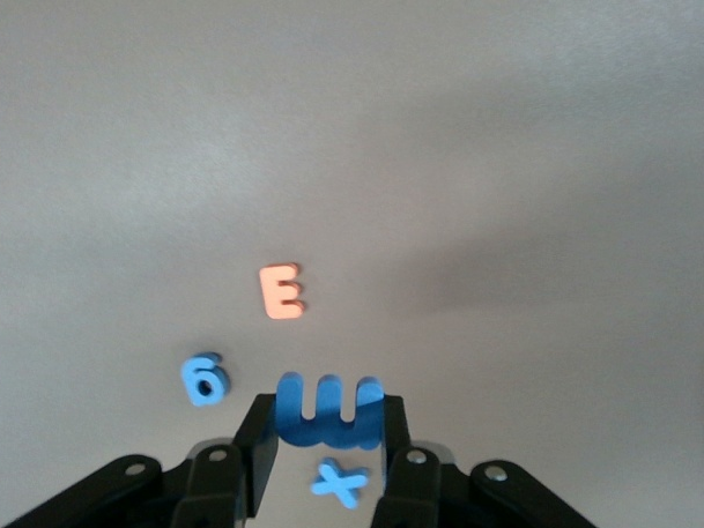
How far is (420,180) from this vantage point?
0.806ft

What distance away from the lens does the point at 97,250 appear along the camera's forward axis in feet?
0.889

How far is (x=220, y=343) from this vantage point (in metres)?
0.281

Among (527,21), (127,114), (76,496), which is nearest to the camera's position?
(76,496)

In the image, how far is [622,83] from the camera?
0.225 m

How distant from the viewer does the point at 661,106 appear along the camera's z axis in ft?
0.744

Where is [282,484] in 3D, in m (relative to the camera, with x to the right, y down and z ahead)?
(-0.047, 0.151, 0.306)

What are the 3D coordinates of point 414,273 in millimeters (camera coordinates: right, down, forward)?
(36, 5, 260)

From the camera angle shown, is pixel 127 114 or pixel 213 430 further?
pixel 213 430

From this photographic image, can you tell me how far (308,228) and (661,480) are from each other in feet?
0.906

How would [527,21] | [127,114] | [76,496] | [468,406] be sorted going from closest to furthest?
[76,496] < [527,21] < [127,114] < [468,406]

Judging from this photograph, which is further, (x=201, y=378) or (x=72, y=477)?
(x=72, y=477)

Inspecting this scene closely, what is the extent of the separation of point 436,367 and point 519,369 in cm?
5.0

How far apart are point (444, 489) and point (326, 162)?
181 millimetres

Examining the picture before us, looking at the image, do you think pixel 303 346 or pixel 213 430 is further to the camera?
pixel 213 430

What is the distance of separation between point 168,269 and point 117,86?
106mm

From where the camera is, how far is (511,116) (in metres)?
0.233

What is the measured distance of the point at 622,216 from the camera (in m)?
0.242

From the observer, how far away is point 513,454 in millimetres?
286

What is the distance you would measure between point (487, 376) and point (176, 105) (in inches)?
9.40

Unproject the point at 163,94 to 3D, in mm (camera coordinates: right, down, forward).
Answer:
(-103, -93, 244)

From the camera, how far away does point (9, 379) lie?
30.0 centimetres

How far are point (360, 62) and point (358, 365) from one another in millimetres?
174
